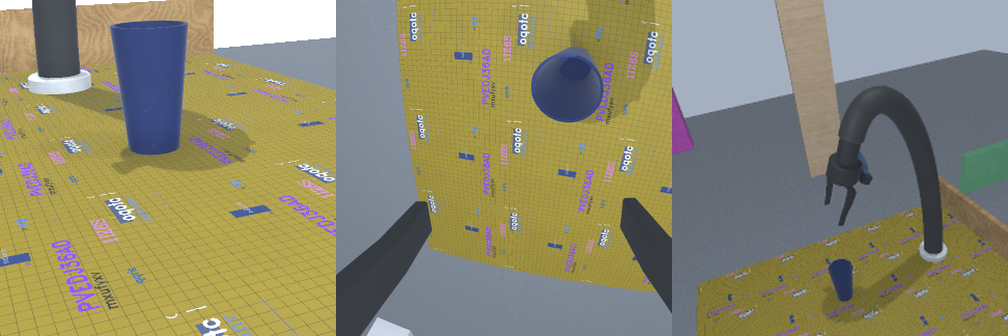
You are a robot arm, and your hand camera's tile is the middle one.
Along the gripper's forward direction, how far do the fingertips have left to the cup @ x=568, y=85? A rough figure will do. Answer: 0.28 meters
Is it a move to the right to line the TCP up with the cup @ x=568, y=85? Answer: yes
